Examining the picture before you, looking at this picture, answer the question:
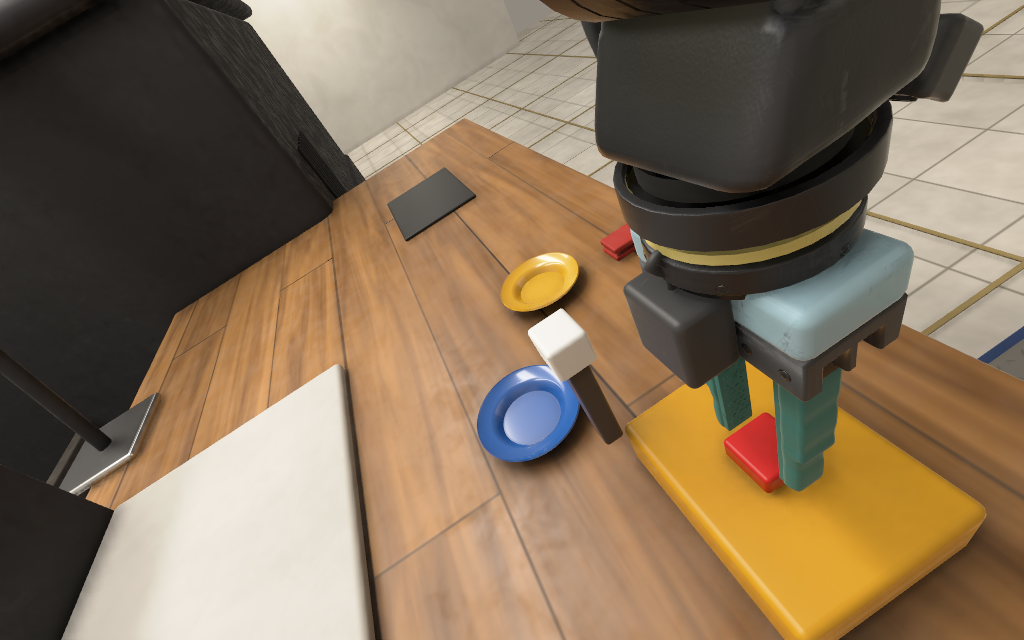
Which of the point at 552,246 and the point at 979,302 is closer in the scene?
the point at 552,246

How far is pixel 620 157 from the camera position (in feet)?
0.422

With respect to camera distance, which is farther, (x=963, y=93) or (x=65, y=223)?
(x=963, y=93)

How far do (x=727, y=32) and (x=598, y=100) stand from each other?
0.046 m

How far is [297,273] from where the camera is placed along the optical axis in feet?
3.316

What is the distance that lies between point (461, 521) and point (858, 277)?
368mm

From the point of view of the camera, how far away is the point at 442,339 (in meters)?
0.597

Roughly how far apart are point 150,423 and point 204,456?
0.289 meters

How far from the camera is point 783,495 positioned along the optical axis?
26.1 cm

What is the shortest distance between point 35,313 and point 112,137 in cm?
49.9

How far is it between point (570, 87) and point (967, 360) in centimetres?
364.5

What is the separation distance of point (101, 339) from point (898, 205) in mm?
2338

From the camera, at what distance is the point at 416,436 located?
1.614ft

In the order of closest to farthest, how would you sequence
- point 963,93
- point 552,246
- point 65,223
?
point 552,246 < point 65,223 < point 963,93

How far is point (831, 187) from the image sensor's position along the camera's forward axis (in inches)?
3.90

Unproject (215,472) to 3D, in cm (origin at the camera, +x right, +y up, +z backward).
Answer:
(-39.4, -20.3, -57.6)

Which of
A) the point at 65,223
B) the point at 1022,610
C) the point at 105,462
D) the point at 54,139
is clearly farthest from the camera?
the point at 65,223

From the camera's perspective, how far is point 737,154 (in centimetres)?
9.3

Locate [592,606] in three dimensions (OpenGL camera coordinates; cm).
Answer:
(5.7, -20.3, -30.7)

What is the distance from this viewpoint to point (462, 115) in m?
4.225

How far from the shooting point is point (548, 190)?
30.21 inches

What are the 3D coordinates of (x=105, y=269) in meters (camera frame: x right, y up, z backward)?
(-1.014, 0.126, -1.082)

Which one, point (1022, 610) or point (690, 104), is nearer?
point (690, 104)
